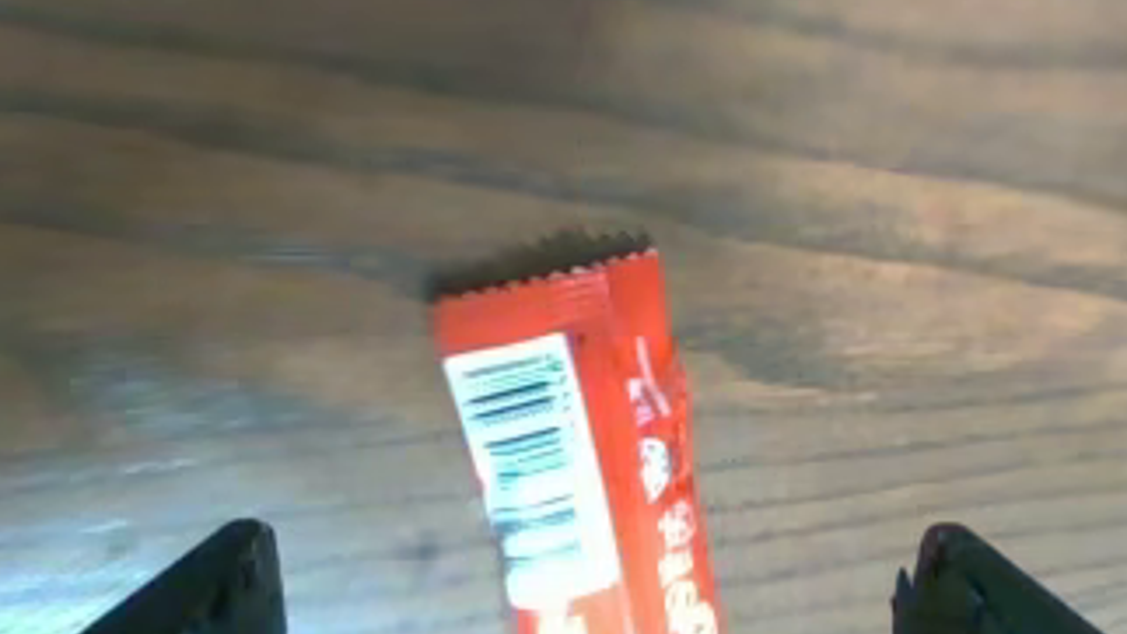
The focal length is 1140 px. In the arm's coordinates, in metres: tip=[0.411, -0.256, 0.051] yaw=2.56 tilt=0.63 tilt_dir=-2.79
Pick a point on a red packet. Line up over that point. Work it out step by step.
Red packet: pixel (568, 390)
Spot straight below the gripper: (396, 450)
Gap right in the image ≈ 0.022 m
Gap up in the image ≈ 0.008 m
Image right, in the arm's axes = (cos(yaw), sin(yaw)) = (cos(2.56), sin(2.56)) = (-0.836, 0.549)
Image up, in the arm's axes = (-sin(yaw), cos(yaw)) = (-0.549, -0.836)
Move = gap right · image right + gap up · image up = 0.022 · (-0.836, 0.549) + 0.008 · (-0.549, -0.836) = (-0.023, 0.005) m
Target = tip + move = (0.411, -0.256) + (-0.023, 0.005) = (0.388, -0.251) m
Length of the move = √((-0.023)² + 0.005²) = 0.024 m
Lined up to begin with (within 0.02 m)? 0.024 ≥ 0.02, so no
